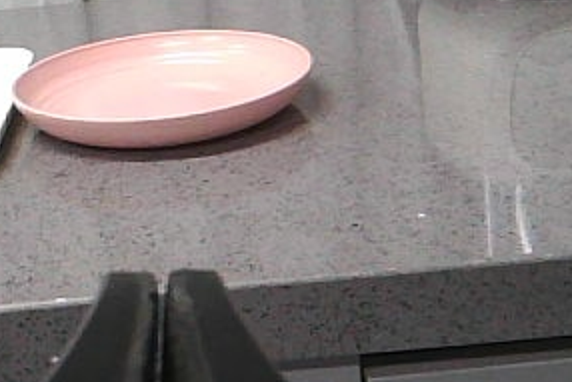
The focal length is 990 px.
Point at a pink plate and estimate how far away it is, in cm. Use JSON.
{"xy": [157, 89], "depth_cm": 68.7}
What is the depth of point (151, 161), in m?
0.57
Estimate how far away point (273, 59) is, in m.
0.68
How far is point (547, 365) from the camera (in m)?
0.45
